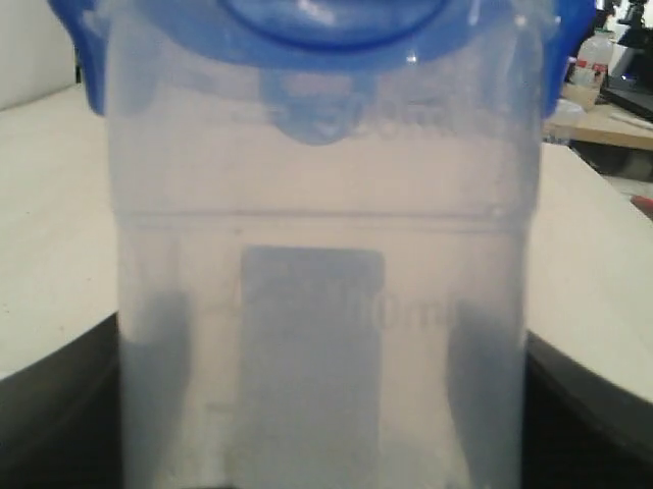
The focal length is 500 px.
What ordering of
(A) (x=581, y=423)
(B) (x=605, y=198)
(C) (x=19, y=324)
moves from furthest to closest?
(B) (x=605, y=198) → (C) (x=19, y=324) → (A) (x=581, y=423)

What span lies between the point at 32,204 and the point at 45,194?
0.017 meters

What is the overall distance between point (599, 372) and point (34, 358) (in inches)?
11.34

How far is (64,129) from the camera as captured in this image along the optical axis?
0.508m

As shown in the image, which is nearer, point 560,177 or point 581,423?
point 581,423

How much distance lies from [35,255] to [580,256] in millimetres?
388

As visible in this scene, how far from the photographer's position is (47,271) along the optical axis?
297mm

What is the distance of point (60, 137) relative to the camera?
0.490m

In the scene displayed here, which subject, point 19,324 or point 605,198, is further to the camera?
point 605,198

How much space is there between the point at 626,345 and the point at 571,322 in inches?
1.23

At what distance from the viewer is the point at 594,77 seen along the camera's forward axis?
1.040 m

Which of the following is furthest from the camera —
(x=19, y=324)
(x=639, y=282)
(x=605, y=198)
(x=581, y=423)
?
(x=605, y=198)

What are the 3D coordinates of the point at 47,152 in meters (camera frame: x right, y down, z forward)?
(-0.247, -0.062, 0.453)

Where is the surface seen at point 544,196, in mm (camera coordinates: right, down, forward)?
(221, -26, 509)

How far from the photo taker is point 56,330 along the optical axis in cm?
25.3

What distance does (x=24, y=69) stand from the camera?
0.571m

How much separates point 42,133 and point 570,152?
62.2 cm

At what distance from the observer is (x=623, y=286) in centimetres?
36.5

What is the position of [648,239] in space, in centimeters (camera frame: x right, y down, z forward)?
(28.4, 1.6, 44.5)

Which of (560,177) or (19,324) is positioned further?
(560,177)

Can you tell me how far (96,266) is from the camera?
30.7 cm

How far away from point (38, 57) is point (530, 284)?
22.83 inches

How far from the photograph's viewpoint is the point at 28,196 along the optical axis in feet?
1.236
